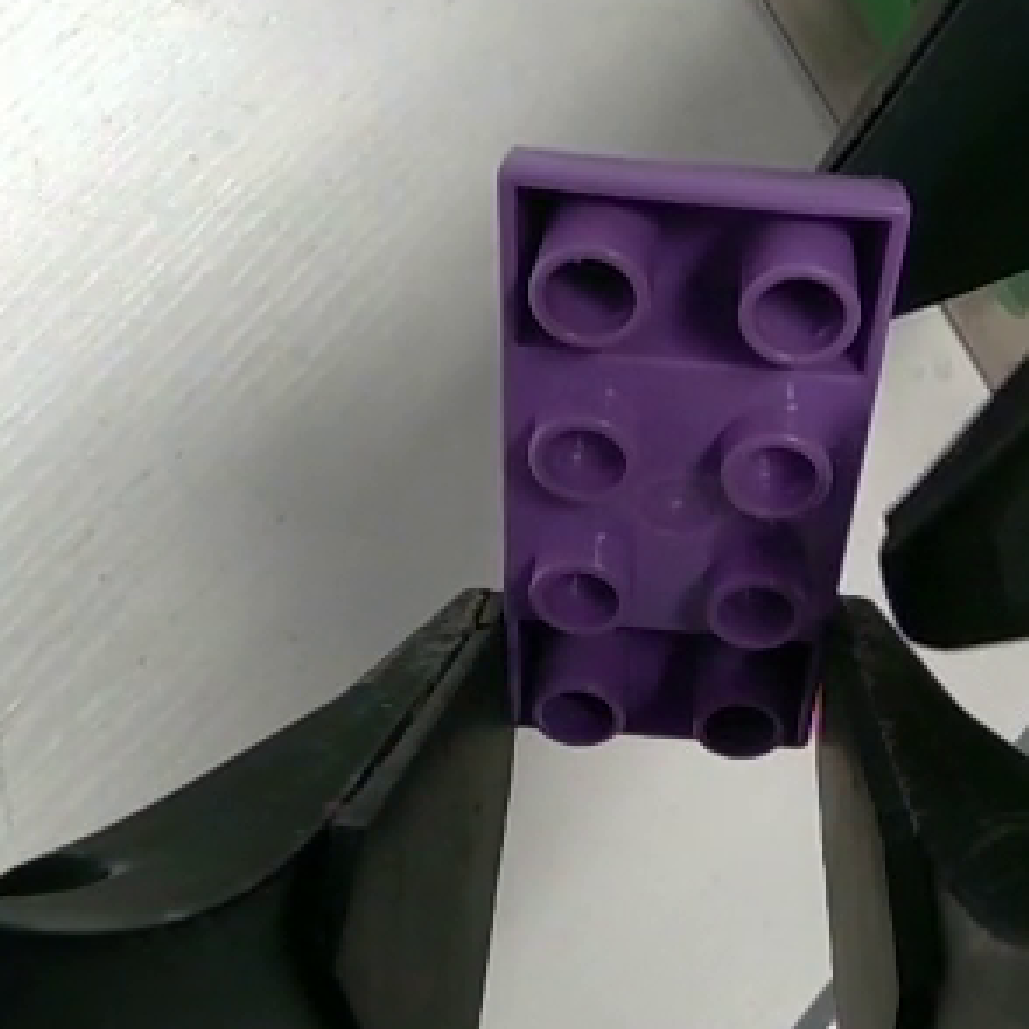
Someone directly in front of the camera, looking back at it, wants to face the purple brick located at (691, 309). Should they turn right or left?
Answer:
left
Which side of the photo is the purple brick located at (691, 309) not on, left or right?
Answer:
left
